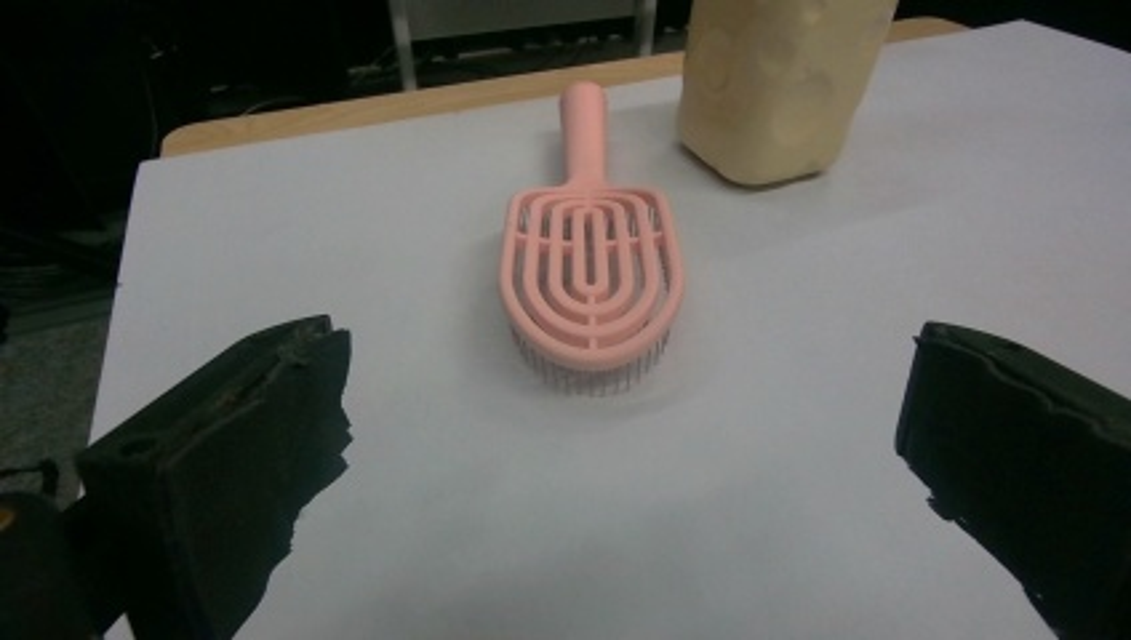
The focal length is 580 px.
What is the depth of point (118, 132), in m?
1.18
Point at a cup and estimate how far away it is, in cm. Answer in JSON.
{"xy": [780, 81], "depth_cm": 29.1}
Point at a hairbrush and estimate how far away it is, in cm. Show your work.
Pixel: (588, 268)
Edge pixels: (505, 230), (673, 230)
Size in the image = 673 - 505 = 168 px
Actual size ≈ 7.2 cm
Distance = focal length * actual size / size in the image = 580 * 7.2 / 168 = 24.9 cm
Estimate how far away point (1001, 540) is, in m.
0.07
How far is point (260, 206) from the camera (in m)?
0.32
